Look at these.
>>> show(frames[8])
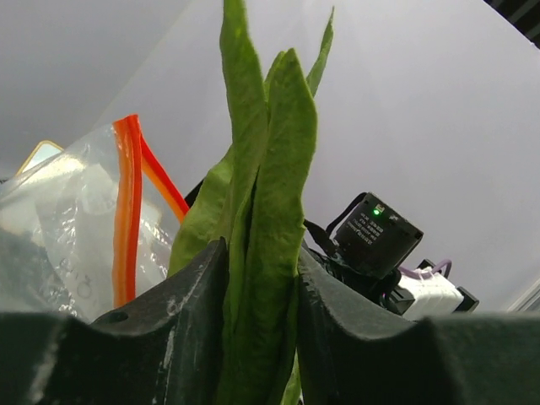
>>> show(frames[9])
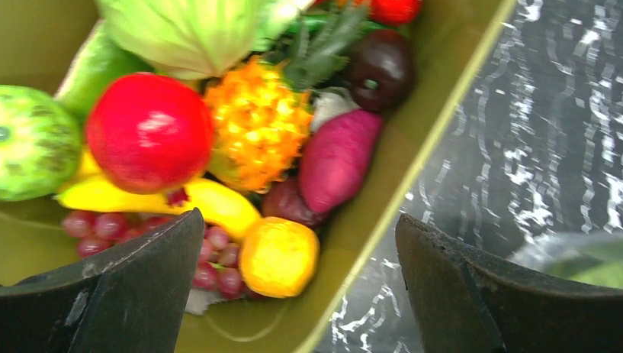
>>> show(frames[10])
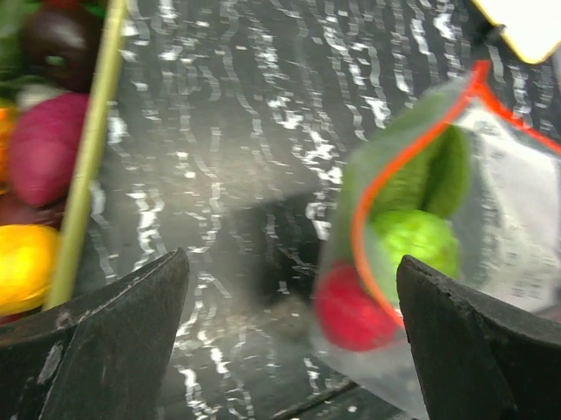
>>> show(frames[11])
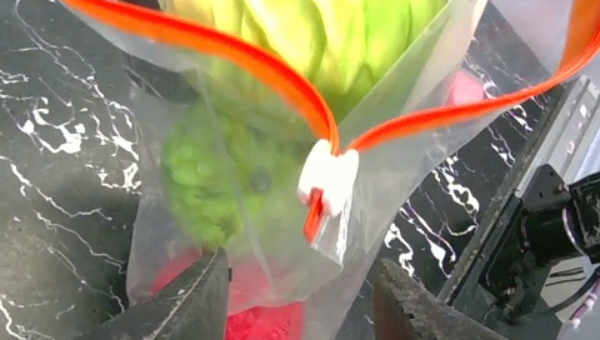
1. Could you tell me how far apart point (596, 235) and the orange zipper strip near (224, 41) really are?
0.468 m
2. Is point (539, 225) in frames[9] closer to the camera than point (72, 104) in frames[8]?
yep
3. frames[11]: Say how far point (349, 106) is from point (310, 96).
0.020 m
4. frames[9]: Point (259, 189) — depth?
0.271 m
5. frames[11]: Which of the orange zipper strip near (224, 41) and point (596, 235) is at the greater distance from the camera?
point (596, 235)
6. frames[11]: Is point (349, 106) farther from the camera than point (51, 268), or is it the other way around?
point (51, 268)
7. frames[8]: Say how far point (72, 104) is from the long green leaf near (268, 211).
0.868 m
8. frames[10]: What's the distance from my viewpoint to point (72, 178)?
0.266 m
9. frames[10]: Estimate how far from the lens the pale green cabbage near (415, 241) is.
0.215 m
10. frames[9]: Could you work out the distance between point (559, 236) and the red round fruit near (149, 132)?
0.458 m
